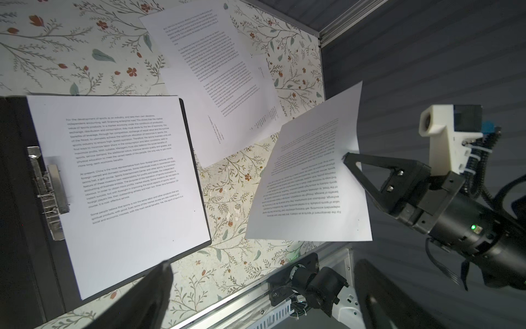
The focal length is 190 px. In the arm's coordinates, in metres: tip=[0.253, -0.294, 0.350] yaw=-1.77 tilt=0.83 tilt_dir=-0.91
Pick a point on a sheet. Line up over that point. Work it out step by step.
Sheet: pixel (220, 81)
Spot straight below the gripper: (162, 212)
Error right in the image ≈ 0.109 m
Error up in the image ≈ 0.287 m
Image right, in the arm's axes = (cos(yaw), sin(yaw)) = (cos(-1.77), sin(-1.77)) = (-0.198, -0.980)
Image up, in the arm's axes = (-sin(yaw), cos(yaw)) = (0.980, -0.198)
Move = error right × image right + error up × image up = 0.109 × (-0.198, -0.980) + 0.287 × (0.980, -0.198) = (0.260, -0.164) m
Goal = tip + move = (0.253, -0.294) + (0.260, -0.164) = (0.513, -0.458) m
Length of the move = √(0.260² + (-0.164)²) = 0.307 m
Already lined up (within 0.02 m)? 0.307 ≥ 0.02, so no
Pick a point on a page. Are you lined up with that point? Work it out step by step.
Page: pixel (116, 144)
Spot straight below the gripper: (162, 212)
Error right in the image ≈ -0.079 m
Error up in the image ≈ 0.115 m
Image right, in the arm's axes = (cos(yaw), sin(yaw)) = (cos(-1.77), sin(-1.77)) = (-0.198, -0.980)
Image up, in the arm's axes = (-sin(yaw), cos(yaw)) = (0.980, -0.198)
Move = error right × image right + error up × image up = -0.079 × (-0.198, -0.980) + 0.115 × (0.980, -0.198) = (0.128, 0.055) m
Goal = tip + move = (0.253, -0.294) + (0.128, 0.055) = (0.381, -0.239) m
Length of the move = √(0.128² + 0.055²) = 0.139 m
Lined up (within 0.02 m)? 0.139 ≥ 0.02, so no
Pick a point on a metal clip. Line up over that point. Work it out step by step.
Metal clip: pixel (52, 194)
Spot straight below the gripper: (162, 212)
Error right in the image ≈ -0.148 m
Error up in the image ≈ 0.034 m
Image right, in the arm's axes = (cos(yaw), sin(yaw)) = (cos(-1.77), sin(-1.77)) = (-0.198, -0.980)
Image up, in the arm's axes = (-sin(yaw), cos(yaw)) = (0.980, -0.198)
Move = error right × image right + error up × image up = -0.148 × (-0.198, -0.980) + 0.034 × (0.980, -0.198) = (0.063, 0.138) m
Goal = tip + move = (0.253, -0.294) + (0.063, 0.138) = (0.316, -0.156) m
Length of the move = √(0.063² + 0.138²) = 0.152 m
Already lined up (within 0.02 m)? 0.152 ≥ 0.02, so no
